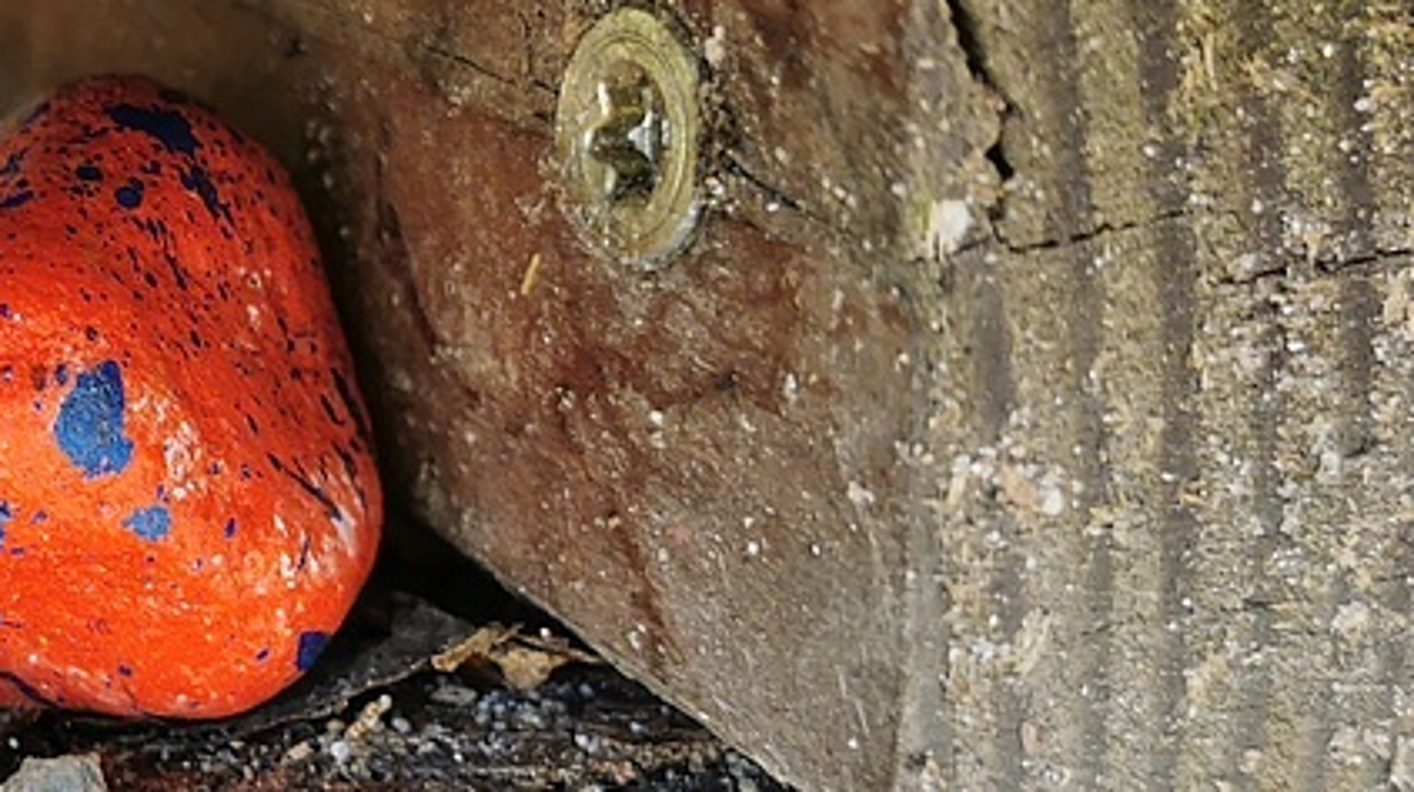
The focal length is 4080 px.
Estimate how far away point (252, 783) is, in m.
0.18
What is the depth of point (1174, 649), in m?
0.16
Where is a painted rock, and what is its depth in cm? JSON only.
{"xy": [18, 432], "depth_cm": 18.0}
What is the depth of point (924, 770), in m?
0.16
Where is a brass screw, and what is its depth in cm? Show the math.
Location: (633, 138)
Edge pixels: (630, 5), (636, 269)
Size in the image = sqrt((636 - 630)^2 + (269 - 5)^2) = 264 px
Real size ≈ 1.1 cm
Depth = focal length * real size / size in the image = 4080 * 1.1 / 264 = 17.0 cm
